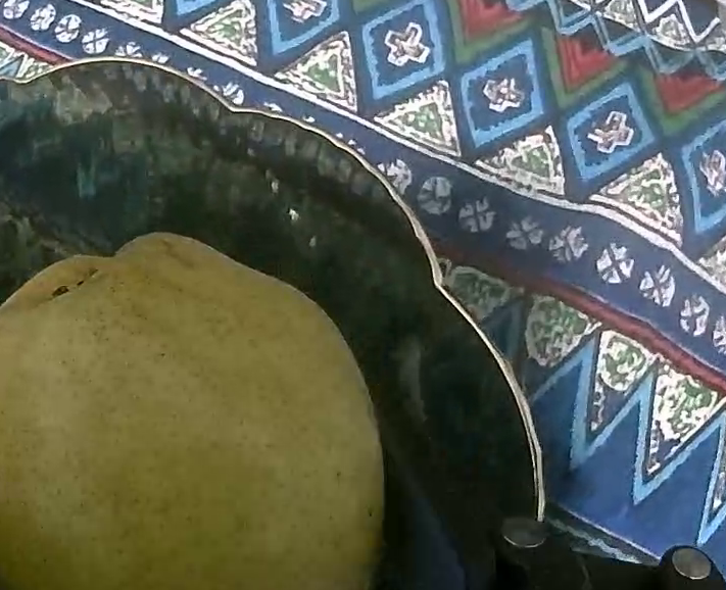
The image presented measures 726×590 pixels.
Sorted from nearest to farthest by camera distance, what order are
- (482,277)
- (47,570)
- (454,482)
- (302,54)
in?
(47,570), (454,482), (482,277), (302,54)

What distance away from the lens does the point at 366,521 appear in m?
0.087

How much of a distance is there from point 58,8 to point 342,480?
0.199 metres

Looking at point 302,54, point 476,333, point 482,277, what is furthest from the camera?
point 302,54

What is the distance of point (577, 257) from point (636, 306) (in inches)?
0.81

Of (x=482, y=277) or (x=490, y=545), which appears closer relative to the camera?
(x=490, y=545)

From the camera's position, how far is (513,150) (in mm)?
179

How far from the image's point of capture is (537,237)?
166mm

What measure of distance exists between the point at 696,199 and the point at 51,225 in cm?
19.3

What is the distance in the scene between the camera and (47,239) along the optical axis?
17.5 cm

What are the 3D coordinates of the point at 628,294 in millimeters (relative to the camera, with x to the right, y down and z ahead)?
(70, 1, 155)

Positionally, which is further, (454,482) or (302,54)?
(302,54)

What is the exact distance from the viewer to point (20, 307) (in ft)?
0.268

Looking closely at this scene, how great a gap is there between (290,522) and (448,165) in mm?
126

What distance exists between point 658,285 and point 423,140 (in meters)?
0.079

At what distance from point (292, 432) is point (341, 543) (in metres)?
0.018

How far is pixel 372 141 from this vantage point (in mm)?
182

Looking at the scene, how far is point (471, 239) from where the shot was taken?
170mm

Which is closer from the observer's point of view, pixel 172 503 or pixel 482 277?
pixel 172 503

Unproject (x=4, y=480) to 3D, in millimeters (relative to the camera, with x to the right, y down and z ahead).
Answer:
(-45, 26, 70)

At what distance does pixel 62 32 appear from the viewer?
0.192 metres

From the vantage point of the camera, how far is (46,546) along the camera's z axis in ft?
0.228

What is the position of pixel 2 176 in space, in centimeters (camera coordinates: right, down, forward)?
(-11.1, -3.7, 17.1)
